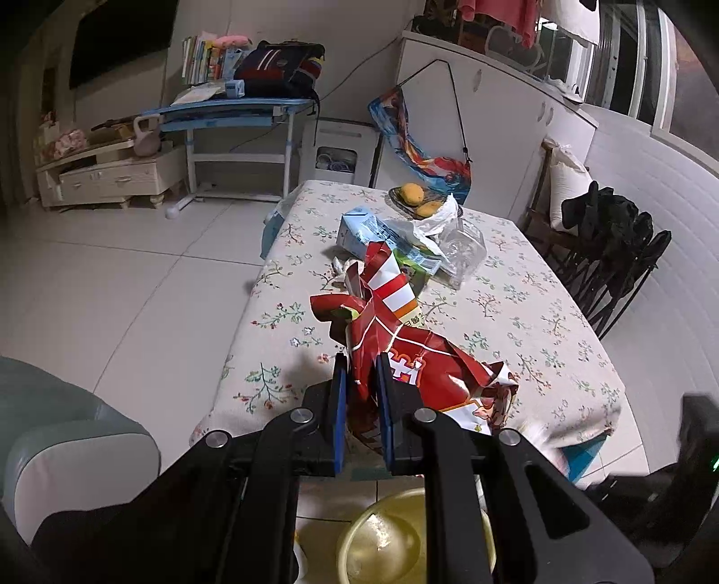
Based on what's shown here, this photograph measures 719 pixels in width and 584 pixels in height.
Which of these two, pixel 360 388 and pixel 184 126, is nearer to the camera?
pixel 360 388

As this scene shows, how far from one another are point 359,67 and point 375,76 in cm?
9.3

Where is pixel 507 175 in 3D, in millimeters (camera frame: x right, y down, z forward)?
(789, -615, 1225)

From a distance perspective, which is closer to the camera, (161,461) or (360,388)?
(360,388)

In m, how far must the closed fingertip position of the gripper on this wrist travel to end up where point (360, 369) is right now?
0.021

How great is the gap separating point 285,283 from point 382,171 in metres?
1.141

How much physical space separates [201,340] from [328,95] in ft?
4.252

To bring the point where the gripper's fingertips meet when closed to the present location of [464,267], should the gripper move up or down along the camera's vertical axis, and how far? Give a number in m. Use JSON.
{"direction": "up", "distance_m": 0.066}

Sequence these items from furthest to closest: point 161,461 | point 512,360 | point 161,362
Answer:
1. point 161,362
2. point 161,461
3. point 512,360

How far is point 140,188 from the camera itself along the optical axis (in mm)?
1092

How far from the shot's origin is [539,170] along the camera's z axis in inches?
46.33

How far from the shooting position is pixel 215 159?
1.218 m

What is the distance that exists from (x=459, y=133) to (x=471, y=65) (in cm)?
36.6

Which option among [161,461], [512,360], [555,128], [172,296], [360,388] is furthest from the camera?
[555,128]

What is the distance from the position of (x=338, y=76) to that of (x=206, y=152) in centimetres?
83.9

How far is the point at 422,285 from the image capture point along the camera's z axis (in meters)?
0.297

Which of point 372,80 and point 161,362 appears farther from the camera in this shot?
point 372,80

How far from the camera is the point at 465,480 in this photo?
0.163 feet

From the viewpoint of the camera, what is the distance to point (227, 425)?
17.5 centimetres

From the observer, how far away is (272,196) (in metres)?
1.392

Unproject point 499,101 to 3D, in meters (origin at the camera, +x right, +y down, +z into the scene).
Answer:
(0.681, -0.915, 0.969)

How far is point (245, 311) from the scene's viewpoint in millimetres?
258

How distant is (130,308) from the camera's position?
0.708m

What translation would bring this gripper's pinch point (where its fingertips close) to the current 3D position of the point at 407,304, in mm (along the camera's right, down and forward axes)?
(27, -28, 18)

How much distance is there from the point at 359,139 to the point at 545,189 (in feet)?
3.392

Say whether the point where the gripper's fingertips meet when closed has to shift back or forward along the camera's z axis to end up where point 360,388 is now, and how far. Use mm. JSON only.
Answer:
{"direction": "back", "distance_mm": 24}

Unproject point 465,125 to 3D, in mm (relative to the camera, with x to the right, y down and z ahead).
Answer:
(509, -791, 1075)
